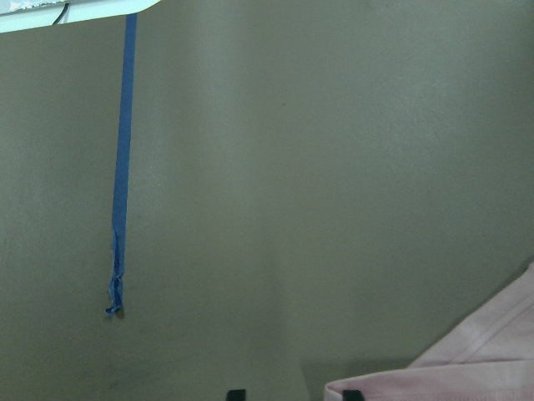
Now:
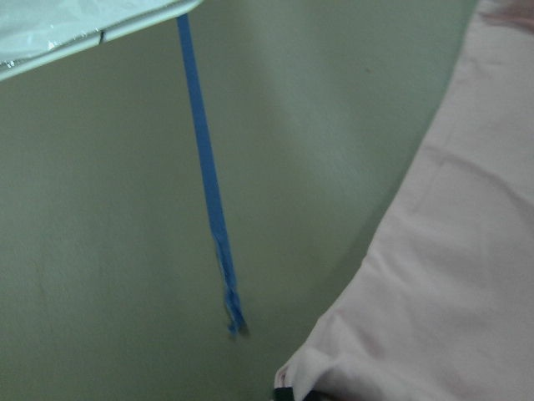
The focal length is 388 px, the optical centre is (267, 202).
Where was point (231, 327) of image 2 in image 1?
[111, 310]
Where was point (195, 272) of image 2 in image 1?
[90, 257]
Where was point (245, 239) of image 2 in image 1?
[139, 234]
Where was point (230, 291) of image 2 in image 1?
[116, 278]
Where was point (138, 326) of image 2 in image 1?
[31, 297]
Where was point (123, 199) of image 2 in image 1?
[39, 180]
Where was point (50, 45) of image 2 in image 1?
[8, 6]
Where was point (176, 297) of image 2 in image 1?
[69, 277]
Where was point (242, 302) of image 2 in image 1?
[125, 289]
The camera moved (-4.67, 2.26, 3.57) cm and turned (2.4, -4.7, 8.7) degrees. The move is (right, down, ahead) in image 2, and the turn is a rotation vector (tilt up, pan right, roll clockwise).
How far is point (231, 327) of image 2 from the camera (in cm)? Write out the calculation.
Same point in image 1: (111, 310)
Lens distortion: small
With the camera's turn undone = (111, 310) rotated by (-2.4, 4.7, -8.7) degrees = (164, 344)
Shift in x = 164 - 231 = -67 px
Pixels from centre = 164 - 267 = -103 px
Depth = (focal length * move right - pixels from centre * move ahead) / shift = (388 * (-4.67) - (-103) * 3.57) / (-67) = (-1811.96 - (-367.71)) / (-67) = -1444.25 / (-67) = 21.6 cm
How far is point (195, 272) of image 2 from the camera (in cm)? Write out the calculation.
Same point in image 1: (90, 257)
Lens distortion: small
With the camera's turn undone = (90, 257) rotated by (-2.4, 4.7, -8.7) degrees = (137, 295)
Shift in x = 137 - 195 = -58 px
Pixels from centre = 137 - 267 = -130 px
Depth = (focal length * move right - pixels from centre * move ahead) / shift = (388 * (-4.67) - (-130) * 3.57) / (-58) = (-1811.96 - (-464.1)) / (-58) = -1347.86 / (-58) = 23.2 cm
